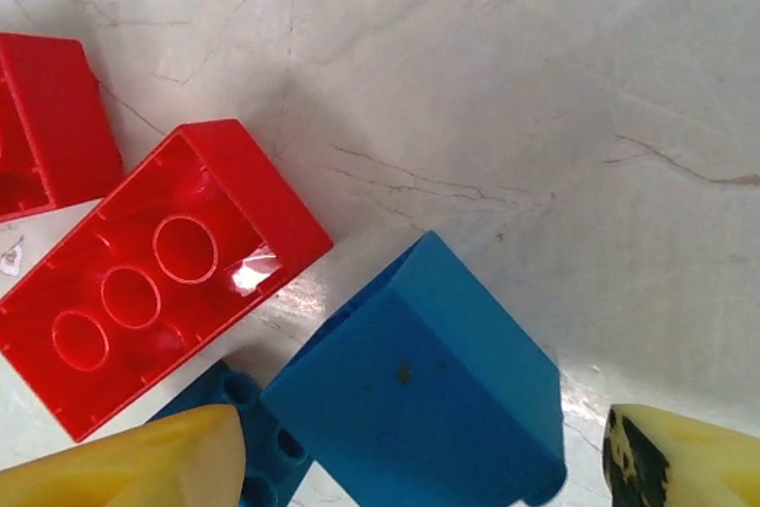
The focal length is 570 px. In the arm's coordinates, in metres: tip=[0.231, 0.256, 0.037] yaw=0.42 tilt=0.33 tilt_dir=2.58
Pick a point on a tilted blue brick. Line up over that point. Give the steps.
Tilted blue brick: at (420, 414)
Where the gripper would land: (422, 435)
Error right in the image ≈ 0.001 m
Error up in the image ≈ 0.007 m
Image right, in the arm's axes = (cos(yaw), sin(yaw)) = (cos(0.42), sin(0.42)) = (0.913, 0.408)
Image up, in the arm's axes = (-sin(yaw), cos(yaw)) = (-0.408, 0.913)
Move = error right × image right + error up × image up = 0.001 × (0.913, 0.408) + 0.007 × (-0.408, 0.913) = (-0.002, 0.007) m
Goal = tip + move = (0.231, 0.256) + (-0.002, 0.007) = (0.229, 0.263) m
Length of the move = √((-0.002)² + 0.007²) = 0.007 m
Lined up to begin with (within 0.02 m)? 0.007 < 0.02, so yes
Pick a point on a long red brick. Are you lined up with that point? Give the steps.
Long red brick: at (144, 305)
Where the gripper would land: (422, 435)
Error right in the image ≈ -0.055 m
Error up in the image ≈ 0.016 m
Image right, in the arm's axes = (cos(yaw), sin(yaw)) = (cos(0.42), sin(0.42)) = (0.913, 0.408)
Image up, in the arm's axes = (-sin(yaw), cos(yaw)) = (-0.408, 0.913)
Move = error right × image right + error up × image up = -0.055 × (0.913, 0.408) + 0.016 × (-0.408, 0.913) = (-0.057, -0.008) m
Goal = tip + move = (0.231, 0.256) + (-0.057, -0.008) = (0.174, 0.248) m
Length of the move = √((-0.057)² + (-0.008)²) = 0.058 m
Lined up (within 0.02 m)? 0.058 ≥ 0.02, so no
